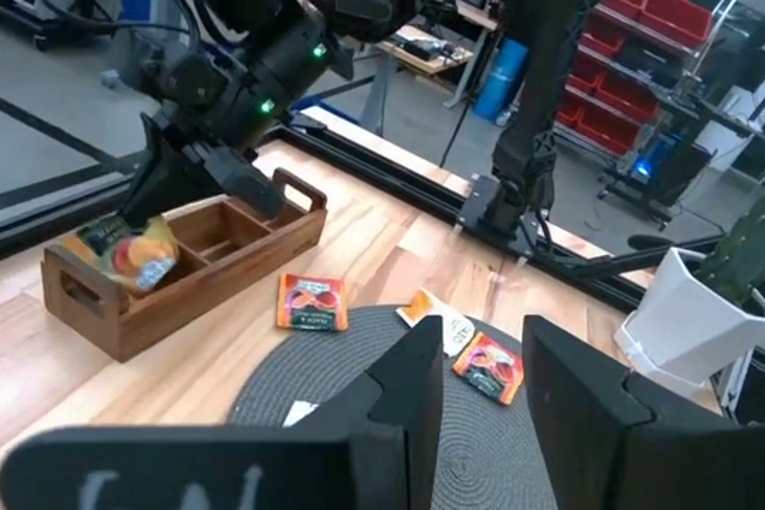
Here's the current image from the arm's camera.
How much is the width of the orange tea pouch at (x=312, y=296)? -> About 66 mm
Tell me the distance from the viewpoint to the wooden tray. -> About 320 mm
